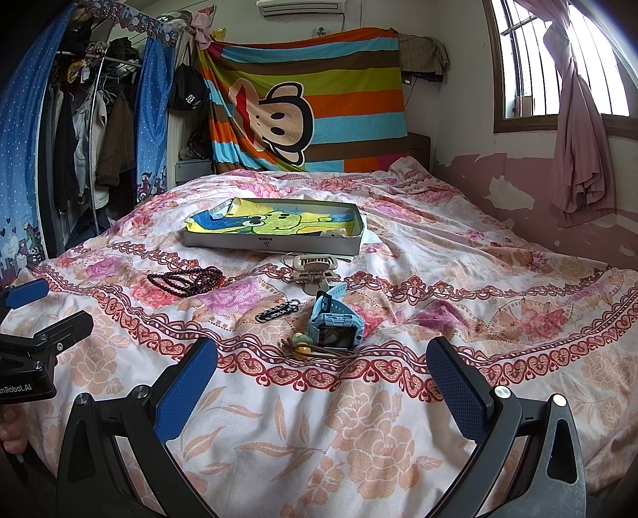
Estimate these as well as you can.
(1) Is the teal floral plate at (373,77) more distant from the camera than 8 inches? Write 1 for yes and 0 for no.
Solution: Teal floral plate not found
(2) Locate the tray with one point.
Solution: (275,241)
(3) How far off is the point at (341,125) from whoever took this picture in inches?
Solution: About 63.1 inches
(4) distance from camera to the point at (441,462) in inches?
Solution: About 4.6 inches
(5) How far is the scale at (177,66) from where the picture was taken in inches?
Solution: Not in this picture
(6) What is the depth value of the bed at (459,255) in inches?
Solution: About 17.1 inches
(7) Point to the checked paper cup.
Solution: No checked paper cup in view
